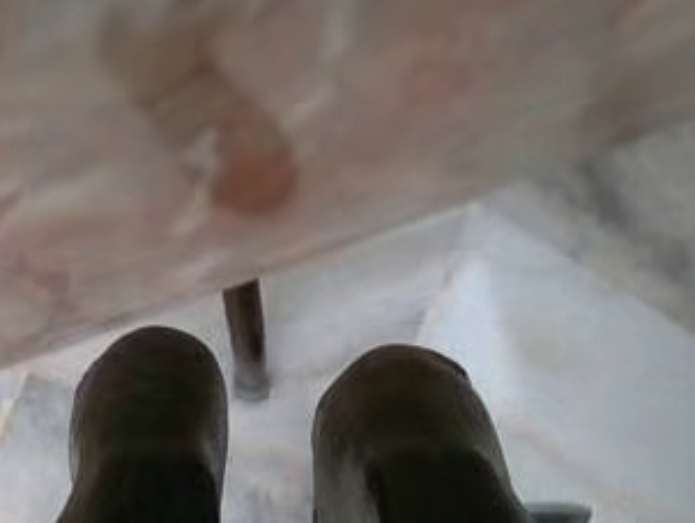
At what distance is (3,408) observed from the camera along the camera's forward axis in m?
0.623

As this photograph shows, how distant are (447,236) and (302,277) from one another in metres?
0.105

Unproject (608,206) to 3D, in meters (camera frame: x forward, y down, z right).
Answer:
(0.682, -0.036, 0.178)

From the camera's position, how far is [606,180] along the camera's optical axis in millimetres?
685

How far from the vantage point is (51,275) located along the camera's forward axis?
27.2 cm

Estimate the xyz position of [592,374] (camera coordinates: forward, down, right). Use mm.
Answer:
(665, 80, 167)

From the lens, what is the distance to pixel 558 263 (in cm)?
67.3

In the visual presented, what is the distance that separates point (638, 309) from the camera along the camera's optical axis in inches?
26.56

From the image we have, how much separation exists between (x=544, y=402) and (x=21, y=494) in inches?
14.67

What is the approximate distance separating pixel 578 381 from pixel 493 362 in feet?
0.196

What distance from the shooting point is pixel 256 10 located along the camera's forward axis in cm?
17.6

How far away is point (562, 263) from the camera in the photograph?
2.210 feet

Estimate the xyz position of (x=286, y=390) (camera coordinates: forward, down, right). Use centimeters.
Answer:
(64.4, 9.1, -4.4)

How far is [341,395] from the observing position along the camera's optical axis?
11.7 cm

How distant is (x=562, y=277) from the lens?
0.672 meters

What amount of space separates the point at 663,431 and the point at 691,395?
0.032 m
